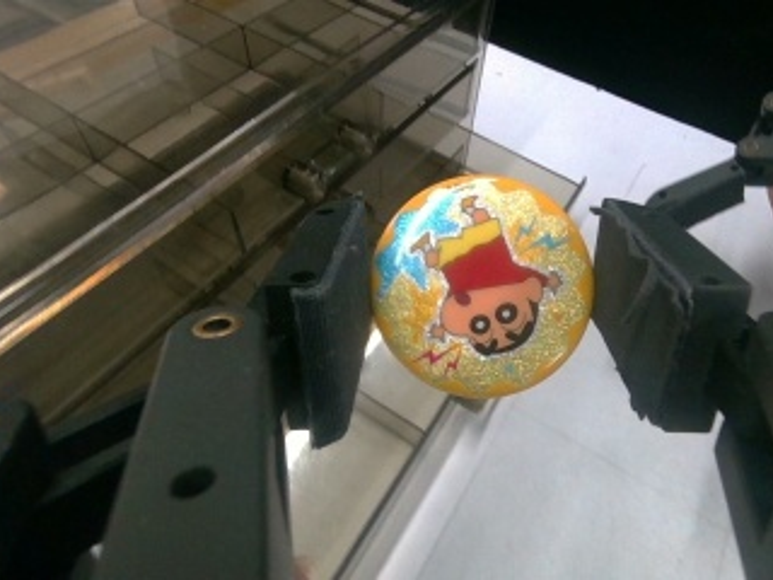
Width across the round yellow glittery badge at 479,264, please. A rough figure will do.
Probably around 4 cm.

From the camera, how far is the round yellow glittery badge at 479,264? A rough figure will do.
Depth: 9 cm.

